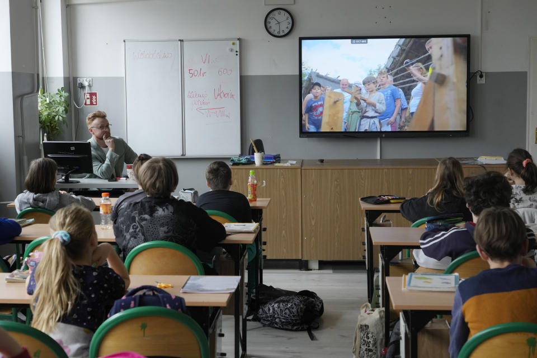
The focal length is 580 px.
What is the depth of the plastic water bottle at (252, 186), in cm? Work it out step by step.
Opposite edges: (252, 169), (252, 201)
True span: about 25.1 cm
Span in pixels = 201 - 169 = 32 px
Distance from the camera = focal length * true span / span in pixels = 580 * 25.1 / 32 = 454.9 cm
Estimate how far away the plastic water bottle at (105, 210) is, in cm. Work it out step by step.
Opposite edges: (105, 192), (105, 228)
True span: about 23.7 cm
Span in pixels = 228 - 192 = 36 px
Distance from the camera = focal length * true span / span in pixels = 580 * 23.7 / 36 = 381.8 cm
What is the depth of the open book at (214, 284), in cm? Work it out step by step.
Opposite edges: (183, 284), (238, 284)
True span: about 21.7 cm
Span in pixels = 238 - 183 = 55 px
Distance from the camera = focal length * true span / span in pixels = 580 * 21.7 / 55 = 228.8 cm
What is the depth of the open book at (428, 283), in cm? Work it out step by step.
Opposite edges: (404, 281), (459, 282)
True span: about 21.2 cm
Span in pixels = sqrt((459 - 404)^2 + (282 - 281)^2) = 55 px
Distance from the camera = focal length * true span / span in pixels = 580 * 21.2 / 55 = 223.6 cm
